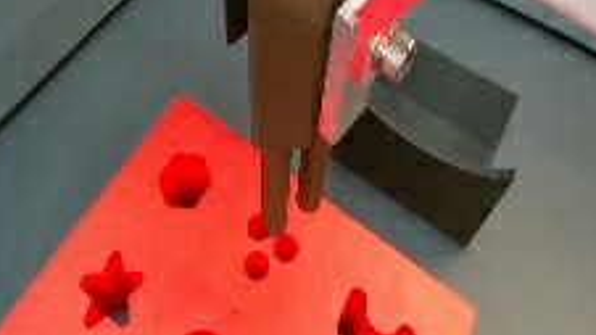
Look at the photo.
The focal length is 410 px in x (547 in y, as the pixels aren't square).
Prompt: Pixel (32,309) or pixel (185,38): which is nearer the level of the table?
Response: pixel (185,38)

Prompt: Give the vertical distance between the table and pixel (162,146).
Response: approximately 5.0 centimeters

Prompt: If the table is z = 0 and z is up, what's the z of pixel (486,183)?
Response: approximately 5.9 centimeters

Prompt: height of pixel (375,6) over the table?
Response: approximately 21.9 centimeters

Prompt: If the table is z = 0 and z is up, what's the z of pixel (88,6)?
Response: approximately 1.8 centimeters

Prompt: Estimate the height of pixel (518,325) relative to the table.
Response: approximately 0.0 centimeters

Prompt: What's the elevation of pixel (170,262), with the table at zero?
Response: approximately 4.9 centimeters

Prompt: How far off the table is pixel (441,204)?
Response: approximately 2.4 centimeters

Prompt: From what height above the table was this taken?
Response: approximately 28.4 centimeters

